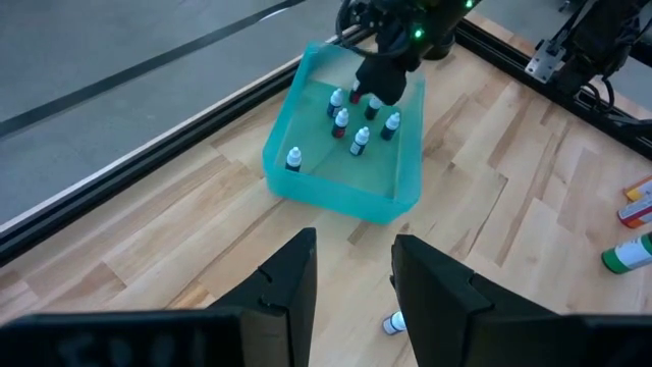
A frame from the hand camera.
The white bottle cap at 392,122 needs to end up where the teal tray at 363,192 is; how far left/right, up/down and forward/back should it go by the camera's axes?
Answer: 4.8 centimeters to the left; 9.0 centimeters down; 8.8 centimeters back
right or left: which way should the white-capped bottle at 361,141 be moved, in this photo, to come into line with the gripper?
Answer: Left
